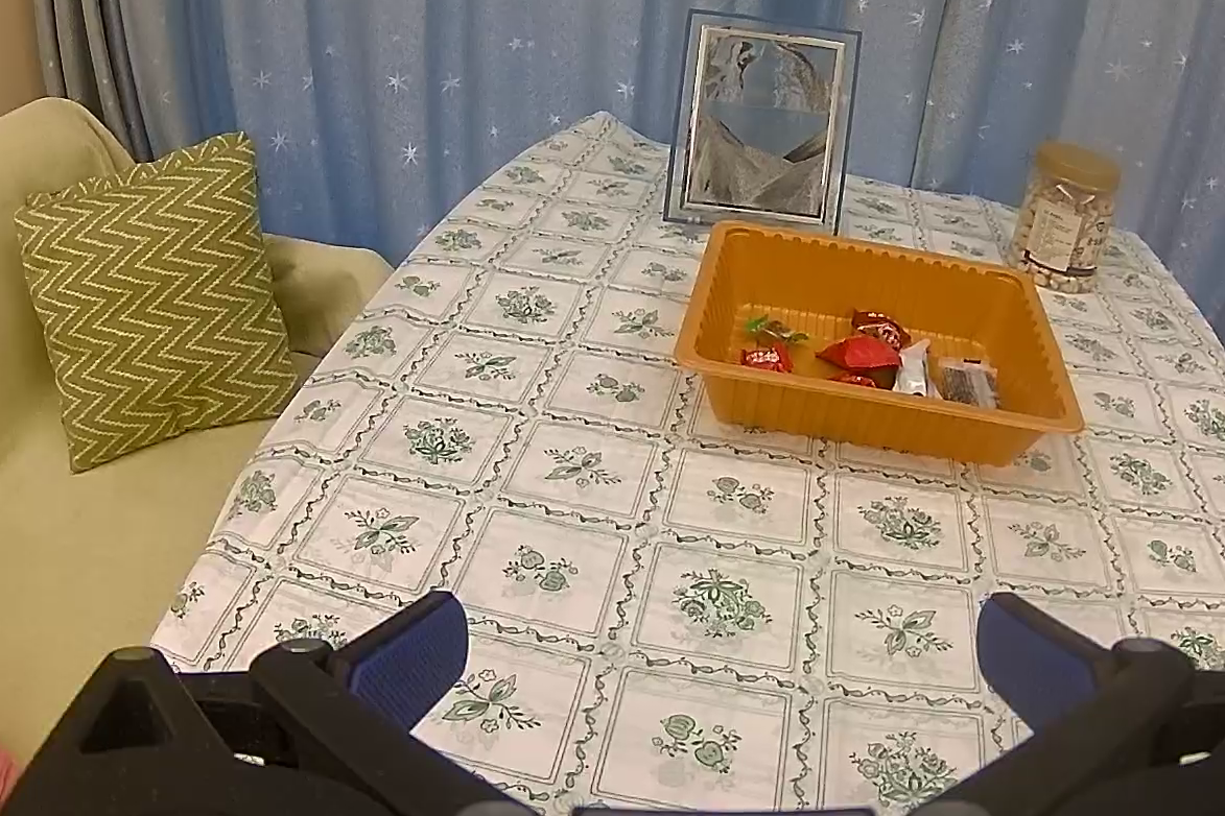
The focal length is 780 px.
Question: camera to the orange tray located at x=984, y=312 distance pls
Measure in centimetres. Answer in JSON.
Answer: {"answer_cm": 64.1}

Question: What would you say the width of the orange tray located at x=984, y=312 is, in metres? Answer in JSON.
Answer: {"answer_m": 0.274}

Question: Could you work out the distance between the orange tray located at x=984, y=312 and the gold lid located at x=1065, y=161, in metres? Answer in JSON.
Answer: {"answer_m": 0.226}

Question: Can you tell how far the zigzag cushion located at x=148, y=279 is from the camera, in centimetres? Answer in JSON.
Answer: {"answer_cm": 81.6}

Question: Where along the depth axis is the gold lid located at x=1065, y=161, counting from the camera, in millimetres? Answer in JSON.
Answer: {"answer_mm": 717}

